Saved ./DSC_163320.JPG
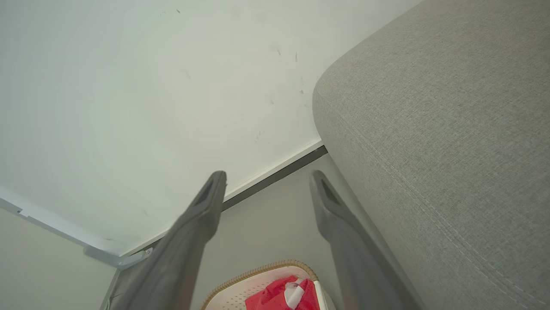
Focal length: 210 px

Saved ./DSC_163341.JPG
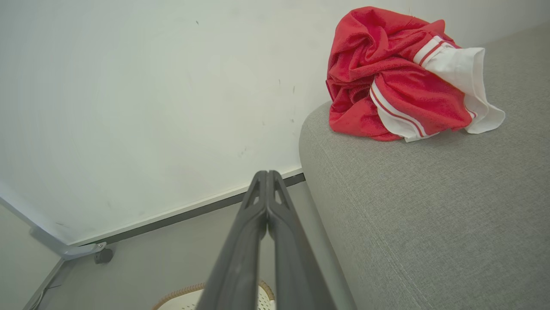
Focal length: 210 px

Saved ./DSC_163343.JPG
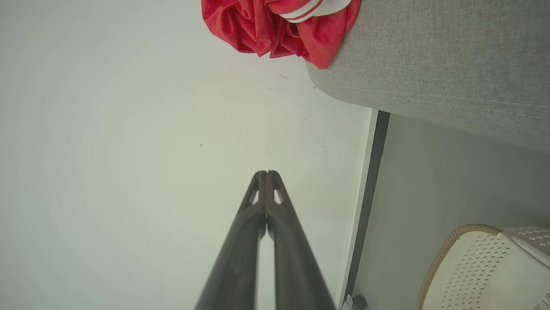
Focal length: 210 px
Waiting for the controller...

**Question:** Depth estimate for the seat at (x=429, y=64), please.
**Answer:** 14.8 centimeters

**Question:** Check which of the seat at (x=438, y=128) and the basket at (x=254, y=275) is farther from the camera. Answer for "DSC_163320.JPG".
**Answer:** the basket

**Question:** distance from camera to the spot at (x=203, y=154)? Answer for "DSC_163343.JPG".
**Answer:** 63.5 centimeters

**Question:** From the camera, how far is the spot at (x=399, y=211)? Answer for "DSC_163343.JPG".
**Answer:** 64.2 centimeters

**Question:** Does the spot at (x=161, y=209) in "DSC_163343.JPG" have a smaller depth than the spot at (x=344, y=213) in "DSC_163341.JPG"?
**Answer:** no

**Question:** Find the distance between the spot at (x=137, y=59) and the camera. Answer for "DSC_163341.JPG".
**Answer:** 53.2 centimeters

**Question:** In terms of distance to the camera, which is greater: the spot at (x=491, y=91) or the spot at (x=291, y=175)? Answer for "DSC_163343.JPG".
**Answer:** the spot at (x=291, y=175)

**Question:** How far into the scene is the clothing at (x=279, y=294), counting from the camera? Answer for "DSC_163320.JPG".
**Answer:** 41.7 centimeters

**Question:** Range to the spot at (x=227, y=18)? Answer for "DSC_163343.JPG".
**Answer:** 24.6 centimeters

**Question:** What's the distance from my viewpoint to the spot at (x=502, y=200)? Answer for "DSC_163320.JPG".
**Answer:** 14.4 centimeters

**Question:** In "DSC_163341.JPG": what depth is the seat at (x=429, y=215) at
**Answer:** 20.5 centimeters

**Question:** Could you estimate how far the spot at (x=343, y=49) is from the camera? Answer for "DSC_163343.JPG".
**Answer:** 24.8 centimeters

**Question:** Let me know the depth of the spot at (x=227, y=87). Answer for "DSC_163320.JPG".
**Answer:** 58.1 centimeters

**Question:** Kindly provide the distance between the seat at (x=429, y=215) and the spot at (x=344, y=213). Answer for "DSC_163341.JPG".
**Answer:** 10.9 centimeters

